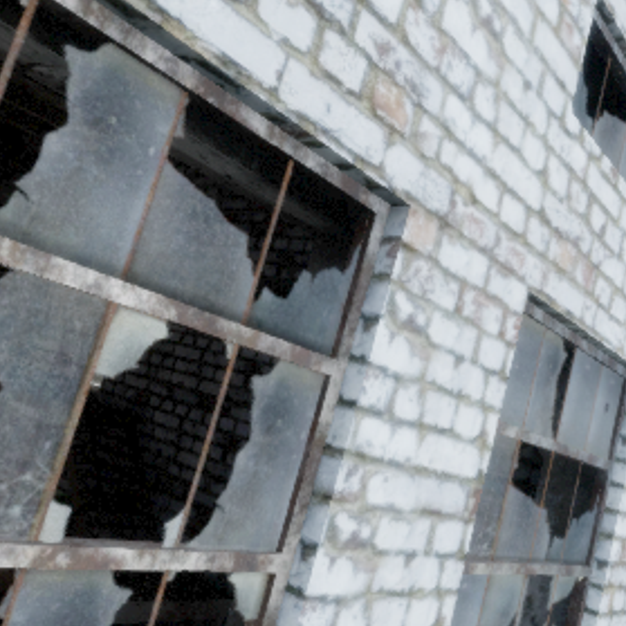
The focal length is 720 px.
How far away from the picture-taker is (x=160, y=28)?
2.88 meters

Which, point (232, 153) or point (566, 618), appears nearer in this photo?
point (232, 153)

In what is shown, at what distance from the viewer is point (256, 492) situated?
11.6 metres

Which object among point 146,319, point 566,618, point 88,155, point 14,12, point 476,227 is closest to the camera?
point 14,12

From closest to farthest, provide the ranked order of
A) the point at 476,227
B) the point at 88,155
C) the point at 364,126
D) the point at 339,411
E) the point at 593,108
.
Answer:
the point at 364,126 → the point at 339,411 → the point at 476,227 → the point at 593,108 → the point at 88,155

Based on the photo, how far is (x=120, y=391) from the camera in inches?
584

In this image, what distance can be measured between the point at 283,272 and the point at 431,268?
844 centimetres

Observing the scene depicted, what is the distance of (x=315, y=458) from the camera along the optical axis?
3.97 m

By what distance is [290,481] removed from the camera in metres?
3.97

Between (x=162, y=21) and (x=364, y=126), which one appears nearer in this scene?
(x=162, y=21)

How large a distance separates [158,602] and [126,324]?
6620 millimetres

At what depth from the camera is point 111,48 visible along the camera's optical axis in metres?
2.99

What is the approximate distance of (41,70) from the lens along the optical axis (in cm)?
369

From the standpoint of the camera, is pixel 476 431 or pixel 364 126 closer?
pixel 364 126

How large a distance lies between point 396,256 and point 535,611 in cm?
553

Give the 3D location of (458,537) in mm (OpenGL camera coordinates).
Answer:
(1020, -1538, -4864)

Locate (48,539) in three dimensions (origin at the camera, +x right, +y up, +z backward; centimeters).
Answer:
(-105, -91, -302)

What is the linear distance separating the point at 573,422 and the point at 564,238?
3265 millimetres

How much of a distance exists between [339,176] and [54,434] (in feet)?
44.9

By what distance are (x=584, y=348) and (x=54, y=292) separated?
14244 millimetres

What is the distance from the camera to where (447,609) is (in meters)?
4.85

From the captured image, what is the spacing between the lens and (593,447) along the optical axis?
25.6ft

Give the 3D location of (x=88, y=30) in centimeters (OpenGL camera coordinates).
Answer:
(-86, 110, -289)
